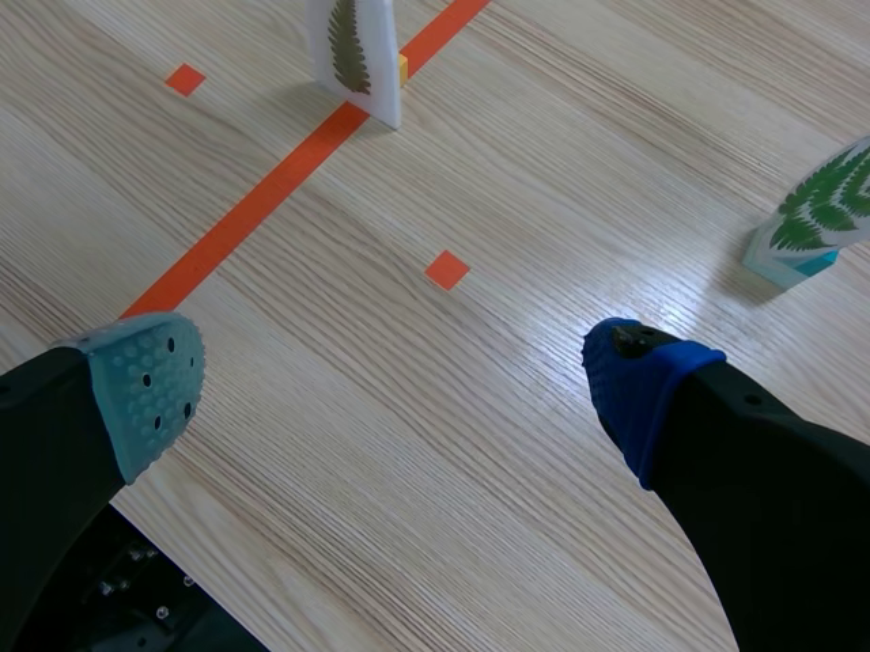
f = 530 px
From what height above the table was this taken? 11.4 inches
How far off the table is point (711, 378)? 8.2 inches
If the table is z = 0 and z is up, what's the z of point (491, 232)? 0.0 inches
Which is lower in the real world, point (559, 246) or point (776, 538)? point (559, 246)
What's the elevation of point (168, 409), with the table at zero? 6.9 inches
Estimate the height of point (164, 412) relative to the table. 6.9 inches
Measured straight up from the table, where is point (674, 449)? 7.7 inches
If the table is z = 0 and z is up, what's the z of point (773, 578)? 8.4 inches
